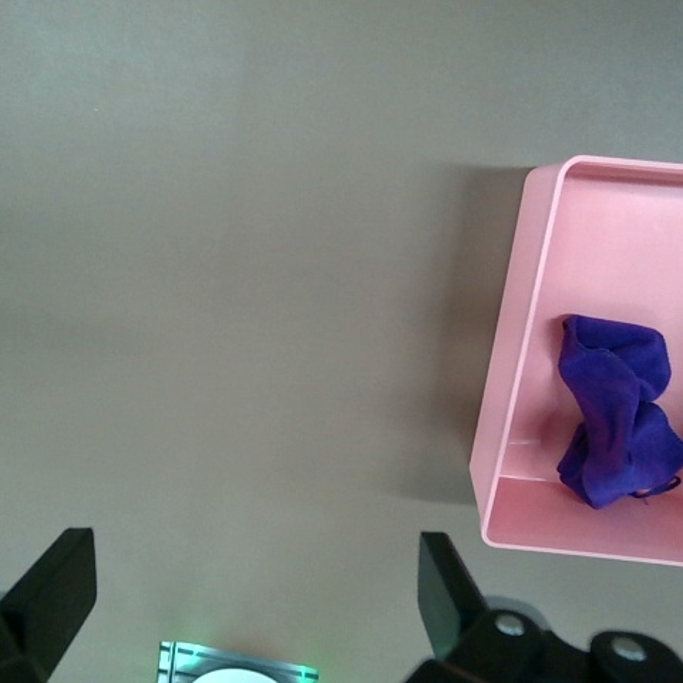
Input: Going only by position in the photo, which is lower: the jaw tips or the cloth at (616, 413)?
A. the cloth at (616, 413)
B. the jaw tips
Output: B
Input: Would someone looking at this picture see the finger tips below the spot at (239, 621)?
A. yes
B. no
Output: B
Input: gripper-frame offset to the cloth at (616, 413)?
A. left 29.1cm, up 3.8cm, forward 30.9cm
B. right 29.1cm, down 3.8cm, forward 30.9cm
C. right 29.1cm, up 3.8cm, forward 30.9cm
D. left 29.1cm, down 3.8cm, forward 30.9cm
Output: B
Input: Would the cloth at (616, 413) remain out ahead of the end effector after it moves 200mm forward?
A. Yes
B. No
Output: A
